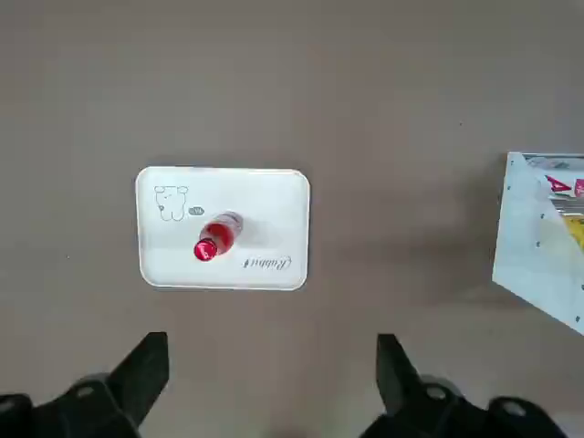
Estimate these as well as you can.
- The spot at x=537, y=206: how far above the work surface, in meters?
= 0.089
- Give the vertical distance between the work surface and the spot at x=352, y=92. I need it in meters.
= 0.000
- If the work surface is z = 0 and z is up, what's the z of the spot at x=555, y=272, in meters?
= 0.148
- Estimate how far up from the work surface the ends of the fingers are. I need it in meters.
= 0.486
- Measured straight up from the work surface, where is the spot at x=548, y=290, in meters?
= 0.140
